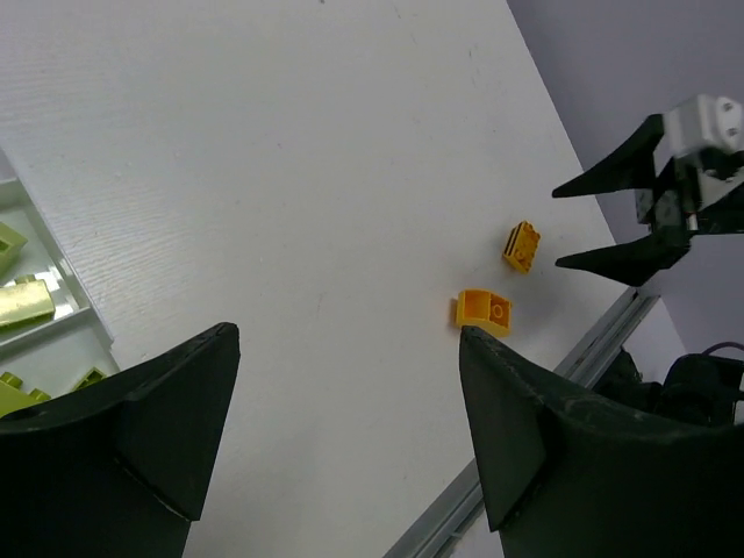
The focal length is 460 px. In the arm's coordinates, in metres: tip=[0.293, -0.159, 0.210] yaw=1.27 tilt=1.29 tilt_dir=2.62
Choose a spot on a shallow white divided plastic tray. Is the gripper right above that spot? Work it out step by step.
Shallow white divided plastic tray: at (50, 353)
Spot straight below the gripper: (178, 386)
Error right in the image ~ -0.075 m
Error up in the image ~ 0.012 m
Image right, in the arm's axes = (cos(yaw), sin(yaw)) = (cos(1.27), sin(1.27)) = (0.296, 0.955)
Image up, in the arm's axes = (-sin(yaw), cos(yaw)) = (-0.955, 0.296)
Move = error right * image right + error up * image up = -0.075 * (0.296, 0.955) + 0.012 * (-0.955, 0.296) = (-0.034, -0.068) m
New position = tip + move = (0.293, -0.159) + (-0.034, -0.068) = (0.259, -0.227) m
Distance to move = sqrt((-0.034)**2 + (-0.068)**2) = 0.076 m
Lined up (within 0.02 m)? 0.076 >= 0.02, so no
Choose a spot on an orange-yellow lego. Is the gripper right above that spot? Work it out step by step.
Orange-yellow lego: at (523, 243)
Spot straight below the gripper: (178, 386)
Error right in the image ~ 0.364 m
Error up in the image ~ 0.189 m
Image right, in the arm's axes = (cos(yaw), sin(yaw)) = (cos(1.27), sin(1.27)) = (0.296, 0.955)
Image up, in the arm's axes = (-sin(yaw), cos(yaw)) = (-0.955, 0.296)
Move = error right * image right + error up * image up = 0.364 * (0.296, 0.955) + 0.189 * (-0.955, 0.296) = (-0.073, 0.404) m
New position = tip + move = (0.293, -0.159) + (-0.073, 0.404) = (0.220, 0.245) m
Distance to move = sqrt((-0.073)**2 + 0.404**2) = 0.411 m
Lined up (within 0.02 m)? 0.411 >= 0.02, so no
